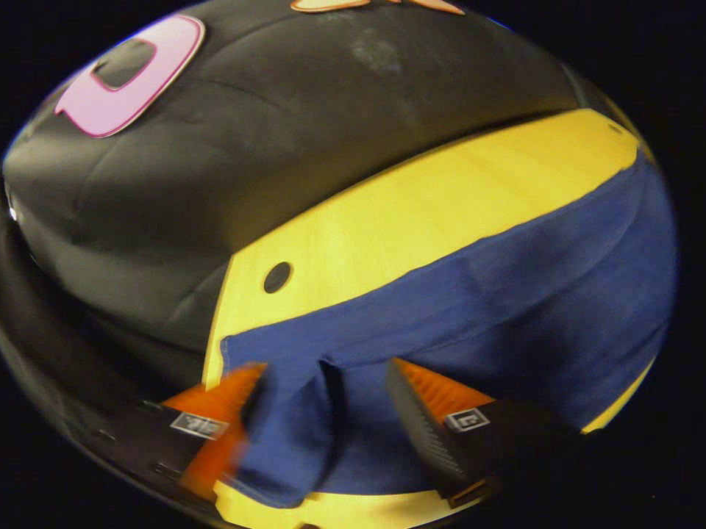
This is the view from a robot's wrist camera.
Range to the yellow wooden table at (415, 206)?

It's about 28.5 centimetres away.

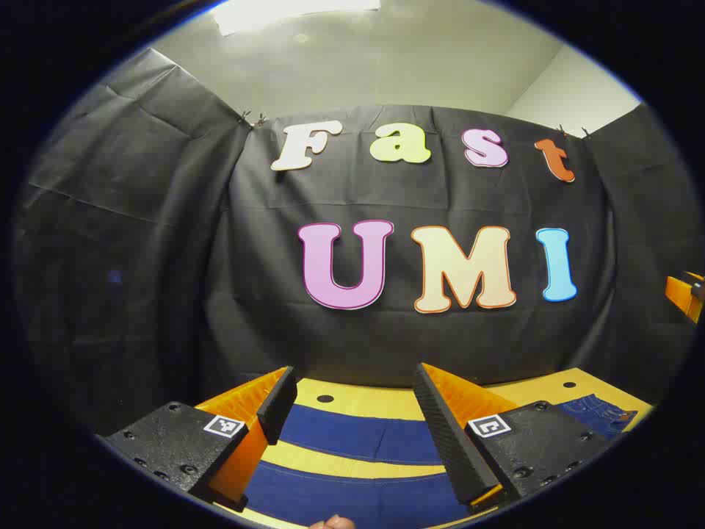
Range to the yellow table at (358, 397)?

It's about 62.6 centimetres away.

